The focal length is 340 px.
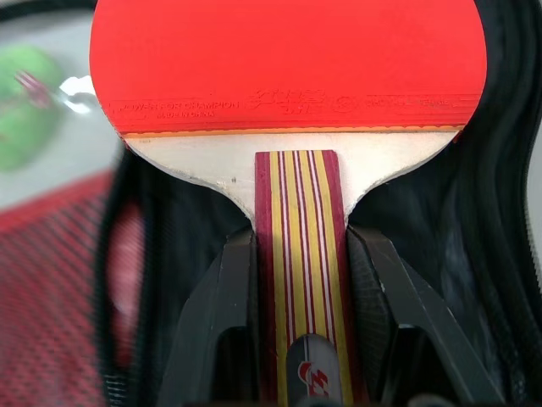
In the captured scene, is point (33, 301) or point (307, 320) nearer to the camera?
point (307, 320)

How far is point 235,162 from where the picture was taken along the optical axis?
103 millimetres

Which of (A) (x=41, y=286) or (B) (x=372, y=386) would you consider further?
(A) (x=41, y=286)

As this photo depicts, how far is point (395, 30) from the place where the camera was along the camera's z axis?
111 mm

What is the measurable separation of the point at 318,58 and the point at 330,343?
0.282 feet

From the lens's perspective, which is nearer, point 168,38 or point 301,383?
point 301,383

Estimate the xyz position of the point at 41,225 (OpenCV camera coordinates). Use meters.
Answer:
(-0.100, 0.010, 0.145)

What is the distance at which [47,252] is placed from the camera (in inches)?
5.47

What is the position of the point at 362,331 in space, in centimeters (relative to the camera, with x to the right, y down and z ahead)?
(2.1, 2.9, 7.4)

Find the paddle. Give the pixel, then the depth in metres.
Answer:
[288,68], 0.108 metres

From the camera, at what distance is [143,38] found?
0.353 ft

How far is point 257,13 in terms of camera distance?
0.355ft

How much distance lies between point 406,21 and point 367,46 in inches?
0.65

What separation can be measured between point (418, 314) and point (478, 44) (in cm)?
10.0

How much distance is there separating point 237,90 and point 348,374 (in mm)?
86

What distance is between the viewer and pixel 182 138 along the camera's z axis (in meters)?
0.105

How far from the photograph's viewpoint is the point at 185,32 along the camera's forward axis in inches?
4.25

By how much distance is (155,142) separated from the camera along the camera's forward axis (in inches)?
4.12
